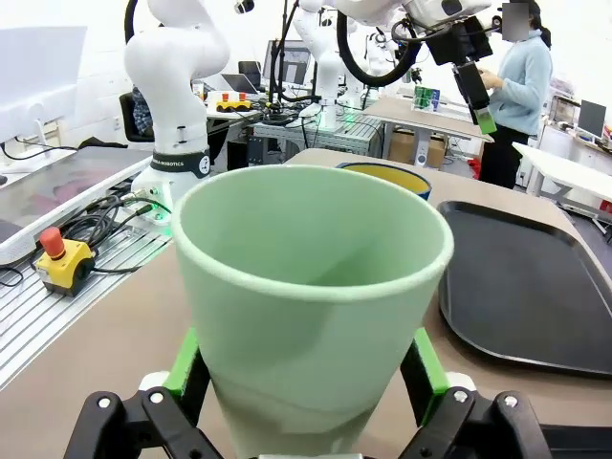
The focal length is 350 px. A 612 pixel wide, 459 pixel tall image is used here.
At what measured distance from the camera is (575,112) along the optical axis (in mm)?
3409

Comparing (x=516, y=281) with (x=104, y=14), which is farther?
(x=104, y=14)

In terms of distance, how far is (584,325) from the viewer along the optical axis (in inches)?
11.32

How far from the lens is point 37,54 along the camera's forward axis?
73.7 cm

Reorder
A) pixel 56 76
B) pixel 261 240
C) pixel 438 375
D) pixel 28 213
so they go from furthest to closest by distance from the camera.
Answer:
pixel 56 76
pixel 28 213
pixel 261 240
pixel 438 375

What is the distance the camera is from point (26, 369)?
19.4 centimetres

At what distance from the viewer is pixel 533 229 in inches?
19.54

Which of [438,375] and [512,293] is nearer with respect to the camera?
[438,375]

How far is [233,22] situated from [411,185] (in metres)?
3.985

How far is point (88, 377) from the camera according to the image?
0.206 metres

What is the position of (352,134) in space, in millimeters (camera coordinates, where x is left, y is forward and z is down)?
(-220, 1640, -509)

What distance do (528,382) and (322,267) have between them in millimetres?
232

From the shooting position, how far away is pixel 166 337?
256mm

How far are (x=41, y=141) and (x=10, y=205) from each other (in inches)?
15.51

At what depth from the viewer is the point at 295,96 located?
225.1 cm

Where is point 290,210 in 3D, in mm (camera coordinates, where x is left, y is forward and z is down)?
(6, 127, -10)

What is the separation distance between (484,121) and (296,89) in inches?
85.43

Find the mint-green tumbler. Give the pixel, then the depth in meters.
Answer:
(311, 249), 0.134 meters
